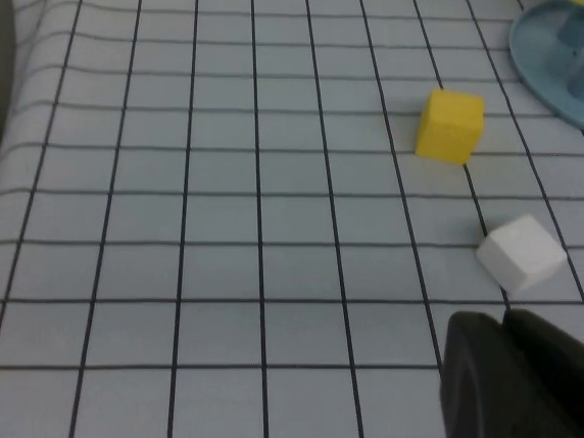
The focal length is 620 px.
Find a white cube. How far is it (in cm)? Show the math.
Pixel: (519, 253)
Edges: (493, 277), (547, 231)
Size in the image = √((547 - 493)² + (277 - 231)²) = 71 px
True size ≈ 4.4 cm
Depth = focal length · true size / size in the image = 620 · 4.4 / 71 = 38.4 cm
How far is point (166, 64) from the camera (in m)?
0.529
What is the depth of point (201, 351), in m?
0.364
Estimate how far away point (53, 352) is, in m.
0.358
